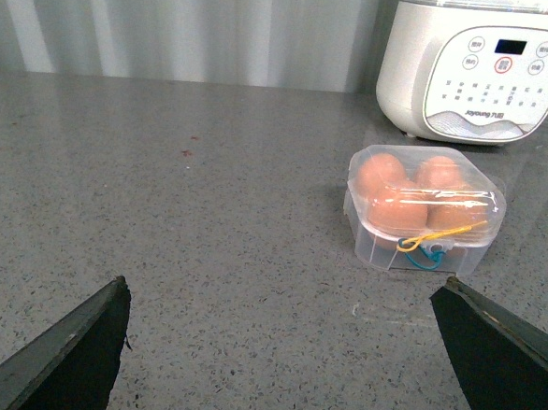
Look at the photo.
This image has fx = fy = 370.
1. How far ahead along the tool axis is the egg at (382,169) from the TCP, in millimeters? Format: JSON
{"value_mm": 186}
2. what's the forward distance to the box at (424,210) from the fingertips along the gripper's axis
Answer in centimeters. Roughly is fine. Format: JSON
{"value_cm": 15}
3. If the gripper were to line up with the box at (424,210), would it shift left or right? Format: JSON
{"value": "right"}
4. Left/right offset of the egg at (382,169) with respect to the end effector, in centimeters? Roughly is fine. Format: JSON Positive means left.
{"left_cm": -9}
